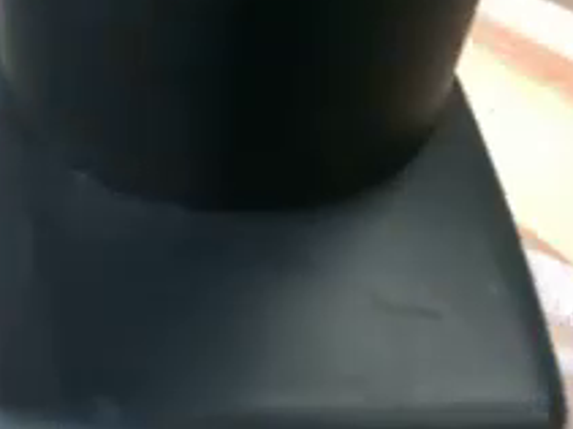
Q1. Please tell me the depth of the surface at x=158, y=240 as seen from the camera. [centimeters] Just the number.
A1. 6.7

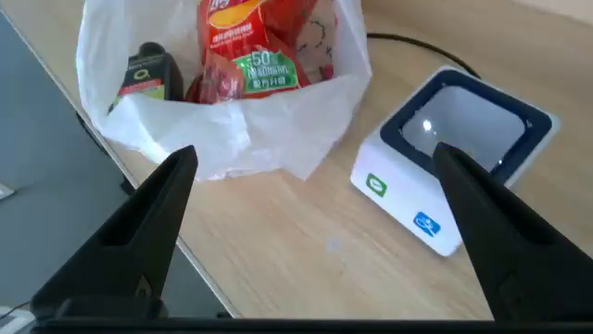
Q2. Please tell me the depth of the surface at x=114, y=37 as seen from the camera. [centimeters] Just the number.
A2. 28.3

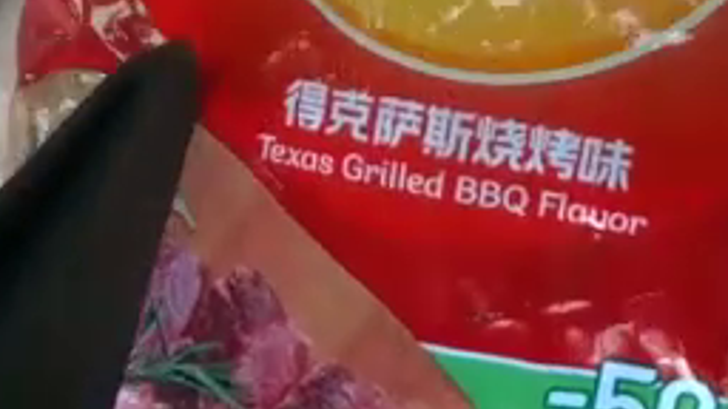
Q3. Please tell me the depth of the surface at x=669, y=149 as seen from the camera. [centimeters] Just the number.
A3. 12.3

